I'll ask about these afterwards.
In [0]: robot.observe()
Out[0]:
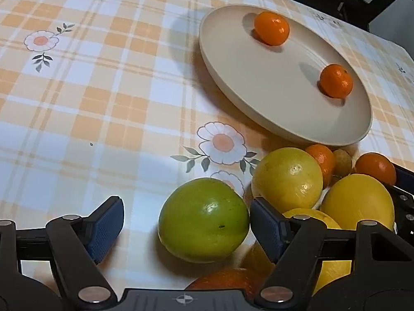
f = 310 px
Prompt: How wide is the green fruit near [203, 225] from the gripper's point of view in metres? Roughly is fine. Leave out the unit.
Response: 0.04

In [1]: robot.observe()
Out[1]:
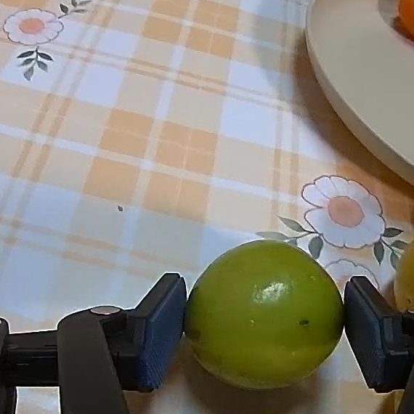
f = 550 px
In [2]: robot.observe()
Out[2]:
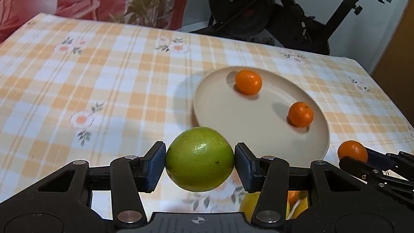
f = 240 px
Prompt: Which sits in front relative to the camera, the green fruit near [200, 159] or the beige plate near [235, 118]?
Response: green fruit

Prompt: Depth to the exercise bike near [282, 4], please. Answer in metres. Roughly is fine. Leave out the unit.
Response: 1.19

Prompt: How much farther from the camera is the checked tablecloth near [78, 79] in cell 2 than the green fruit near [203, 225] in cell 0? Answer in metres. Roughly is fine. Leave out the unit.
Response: 0.18

